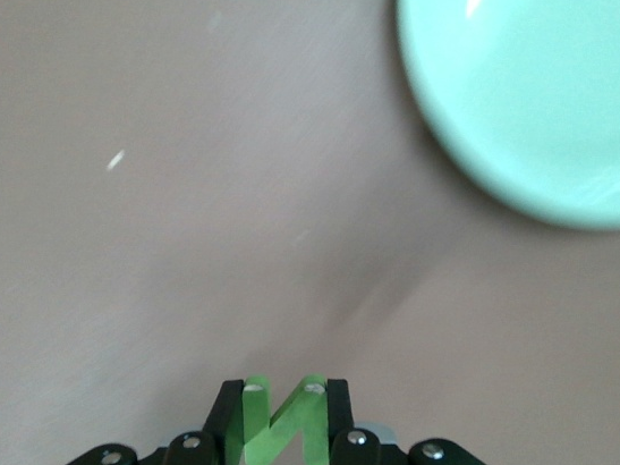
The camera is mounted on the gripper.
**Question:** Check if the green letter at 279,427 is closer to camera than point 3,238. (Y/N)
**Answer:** Y

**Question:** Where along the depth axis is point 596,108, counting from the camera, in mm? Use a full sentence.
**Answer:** Point 596,108 appears at a camera distance of 216 mm.

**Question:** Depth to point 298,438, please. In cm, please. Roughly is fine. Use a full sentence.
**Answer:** Looking through the camera, point 298,438 is about 23 cm away.

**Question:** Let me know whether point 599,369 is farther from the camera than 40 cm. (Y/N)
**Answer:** N

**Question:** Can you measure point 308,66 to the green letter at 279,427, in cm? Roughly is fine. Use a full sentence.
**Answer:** The Euclidean distance from point 308,66 to the green letter at 279,427 measures 16 cm.

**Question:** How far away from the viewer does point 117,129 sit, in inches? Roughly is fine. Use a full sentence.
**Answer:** Point 117,129 appears at a camera distance of 8 in.

